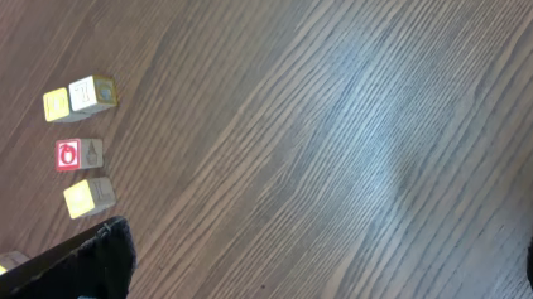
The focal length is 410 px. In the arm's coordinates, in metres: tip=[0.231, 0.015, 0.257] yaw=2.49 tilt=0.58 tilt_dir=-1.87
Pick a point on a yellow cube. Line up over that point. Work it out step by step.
Yellow cube: pixel (58, 110)
Going straight down, the gripper lands at: (398, 163)
Gap right in the image ≈ -0.344 m
Gap up in the image ≈ 0.048 m
Image right, in the arm's axes = (cos(yaw), sin(yaw)) = (cos(2.49), sin(2.49)) = (-0.795, 0.606)
Image up, in the arm's axes = (-sin(yaw), cos(yaw)) = (-0.606, -0.795)
Move = gap right × image right + gap up × image up = -0.344 × (-0.795, 0.606) + 0.048 × (-0.606, -0.795) = (0.244, -0.247) m
New position = tip + move = (0.231, 0.015) + (0.244, -0.247) = (0.475, -0.232) m
Distance to move = √(0.244² + (-0.247)²) = 0.347 m
Lined up already (within 0.02 m)? 0.347 ≥ 0.02, so no
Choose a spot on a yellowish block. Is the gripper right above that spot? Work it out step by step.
Yellowish block: pixel (89, 194)
Going straight down, the gripper lands at: (398, 163)
Gap right in the image ≈ -0.298 m
Gap up in the image ≈ -0.035 m
Image right, in the arm's axes = (cos(yaw), sin(yaw)) = (cos(2.49), sin(2.49)) = (-0.795, 0.606)
Image up, in the arm's axes = (-sin(yaw), cos(yaw)) = (-0.606, -0.795)
Move = gap right × image right + gap up × image up = -0.298 × (-0.795, 0.606) + (-0.035) × (-0.606, -0.795) = (0.258, -0.153) m
New position = tip + move = (0.231, 0.015) + (0.258, -0.153) = (0.489, -0.138) m
Distance to move = √(0.258² + (-0.153)²) = 0.300 m
Lined up (within 0.02 m)? 0.300 ≥ 0.02, so no
